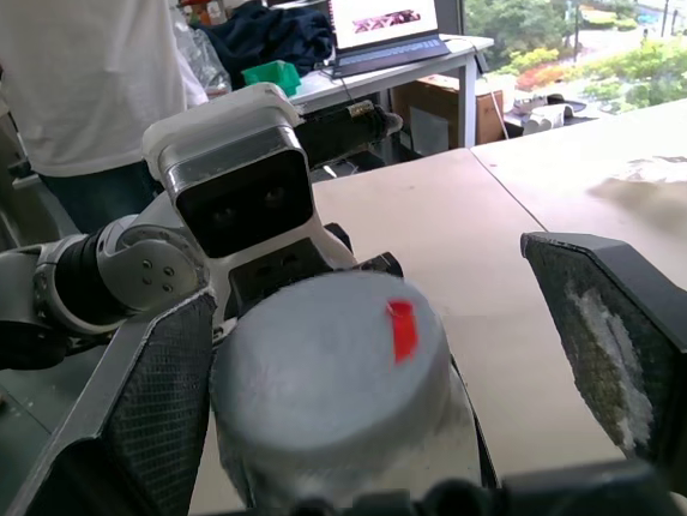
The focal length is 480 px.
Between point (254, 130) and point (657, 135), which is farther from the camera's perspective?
point (657, 135)

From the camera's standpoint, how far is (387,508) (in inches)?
2.00

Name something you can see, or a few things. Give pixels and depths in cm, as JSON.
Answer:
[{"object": "white shirt", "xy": [83, 54], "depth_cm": 90.1}, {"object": "lid", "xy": [331, 367], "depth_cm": 8.5}]

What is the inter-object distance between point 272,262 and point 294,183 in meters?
0.032

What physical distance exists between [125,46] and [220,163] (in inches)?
37.71

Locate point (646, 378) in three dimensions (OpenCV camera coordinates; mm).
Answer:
(41, 16, 65)

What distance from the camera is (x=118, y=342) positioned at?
0.238ft

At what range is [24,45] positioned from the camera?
88.7cm

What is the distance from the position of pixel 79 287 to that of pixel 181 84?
798 millimetres

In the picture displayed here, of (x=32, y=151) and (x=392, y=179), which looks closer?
(x=392, y=179)

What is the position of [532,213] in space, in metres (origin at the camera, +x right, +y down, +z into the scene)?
(0.199, -0.047, 0.504)

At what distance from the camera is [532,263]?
0.099 m

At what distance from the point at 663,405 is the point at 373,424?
4.0 centimetres

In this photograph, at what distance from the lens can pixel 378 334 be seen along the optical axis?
0.088m

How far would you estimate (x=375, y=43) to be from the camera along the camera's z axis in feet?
4.494

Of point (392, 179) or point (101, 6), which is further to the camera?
point (101, 6)

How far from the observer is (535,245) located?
0.097 m

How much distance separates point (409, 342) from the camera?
86 mm
